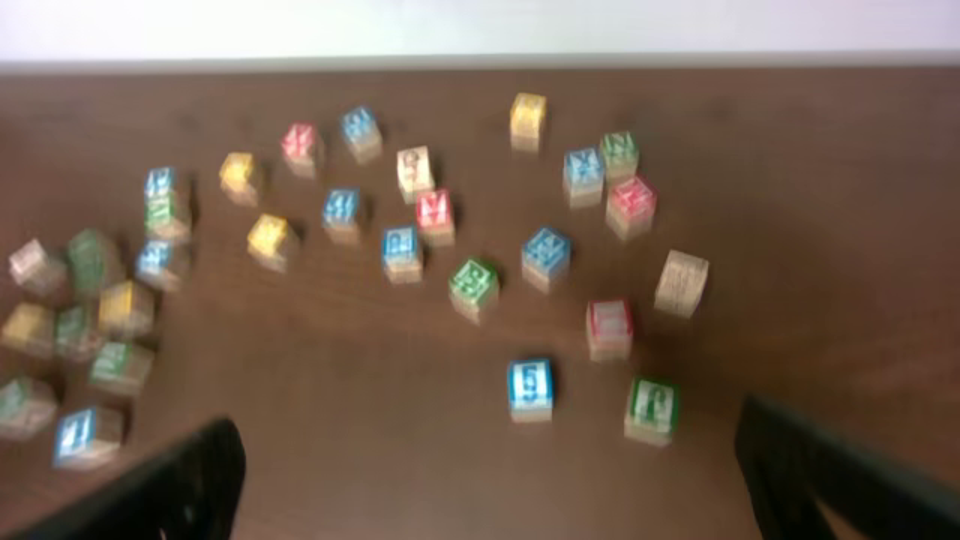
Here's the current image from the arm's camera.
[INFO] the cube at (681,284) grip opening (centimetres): 3.2
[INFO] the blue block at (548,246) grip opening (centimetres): 3.3
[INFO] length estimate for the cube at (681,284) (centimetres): 5.1
